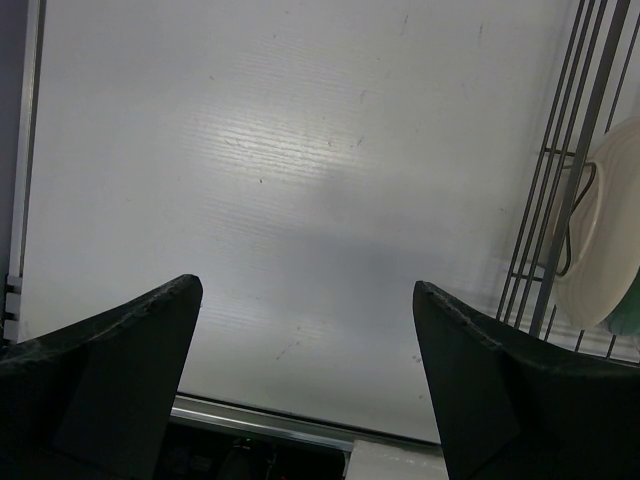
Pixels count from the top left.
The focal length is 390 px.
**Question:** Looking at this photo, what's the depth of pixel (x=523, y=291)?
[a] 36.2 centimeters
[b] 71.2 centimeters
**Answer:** a

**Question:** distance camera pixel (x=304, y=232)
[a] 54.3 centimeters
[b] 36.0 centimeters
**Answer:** b

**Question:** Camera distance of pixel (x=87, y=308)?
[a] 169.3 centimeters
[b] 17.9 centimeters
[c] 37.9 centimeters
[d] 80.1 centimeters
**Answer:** c

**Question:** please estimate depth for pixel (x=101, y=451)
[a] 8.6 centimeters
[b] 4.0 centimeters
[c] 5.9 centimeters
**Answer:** a

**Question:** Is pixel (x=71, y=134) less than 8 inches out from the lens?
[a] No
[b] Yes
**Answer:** a

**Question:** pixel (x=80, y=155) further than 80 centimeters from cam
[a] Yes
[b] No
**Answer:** b

